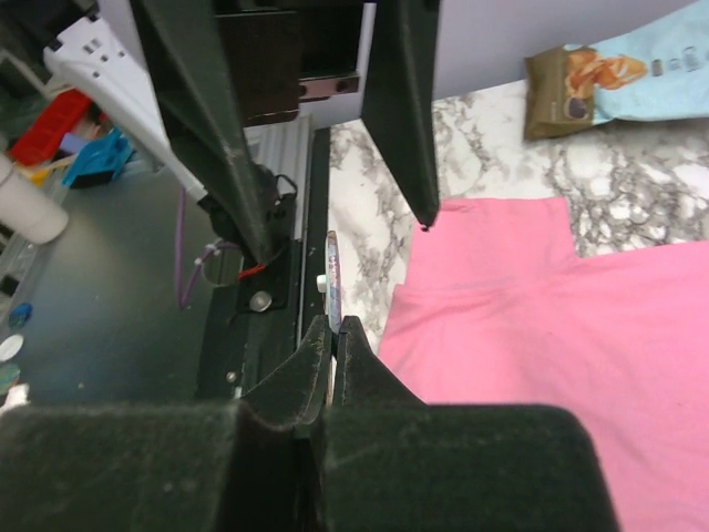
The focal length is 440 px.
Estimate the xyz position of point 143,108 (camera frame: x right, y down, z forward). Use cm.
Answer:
(-21.8, -16.3, 43.8)

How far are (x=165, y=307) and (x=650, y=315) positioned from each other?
23.09 inches

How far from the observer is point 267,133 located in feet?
2.544

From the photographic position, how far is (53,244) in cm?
75.9

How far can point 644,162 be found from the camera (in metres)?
0.532

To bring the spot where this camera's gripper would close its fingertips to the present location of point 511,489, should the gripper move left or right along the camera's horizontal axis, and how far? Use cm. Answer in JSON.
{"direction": "right", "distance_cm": 1.7}

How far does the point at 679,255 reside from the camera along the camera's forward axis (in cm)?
45.2

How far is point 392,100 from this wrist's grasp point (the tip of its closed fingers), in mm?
91

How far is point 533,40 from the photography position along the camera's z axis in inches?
26.07

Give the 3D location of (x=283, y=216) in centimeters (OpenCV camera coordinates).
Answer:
(-10.8, -7.5, 62.9)

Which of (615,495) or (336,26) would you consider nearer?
(336,26)

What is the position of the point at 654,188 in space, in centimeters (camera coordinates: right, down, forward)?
(35.0, -9.4, 50.7)

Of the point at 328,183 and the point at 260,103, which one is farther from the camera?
the point at 328,183

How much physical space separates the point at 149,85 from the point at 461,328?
0.413 meters

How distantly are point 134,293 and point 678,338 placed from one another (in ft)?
2.209

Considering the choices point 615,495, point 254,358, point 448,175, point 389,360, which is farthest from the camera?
point 448,175

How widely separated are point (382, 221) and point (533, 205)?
192mm

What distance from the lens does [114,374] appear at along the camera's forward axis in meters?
0.562

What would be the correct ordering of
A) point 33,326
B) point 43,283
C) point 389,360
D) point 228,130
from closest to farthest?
1. point 228,130
2. point 389,360
3. point 33,326
4. point 43,283

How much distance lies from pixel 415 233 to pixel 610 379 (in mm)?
272

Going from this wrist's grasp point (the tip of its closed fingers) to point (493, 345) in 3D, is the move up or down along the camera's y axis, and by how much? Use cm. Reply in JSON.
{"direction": "down", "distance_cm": 6.0}

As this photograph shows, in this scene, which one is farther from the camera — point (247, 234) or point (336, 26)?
point (336, 26)

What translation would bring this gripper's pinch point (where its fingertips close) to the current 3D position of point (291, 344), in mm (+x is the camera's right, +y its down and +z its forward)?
(-72, 71, 372)

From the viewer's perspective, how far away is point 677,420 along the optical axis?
1.214 ft

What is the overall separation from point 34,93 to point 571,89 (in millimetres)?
2982

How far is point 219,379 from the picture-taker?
51.4 cm

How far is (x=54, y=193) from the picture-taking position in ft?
2.797
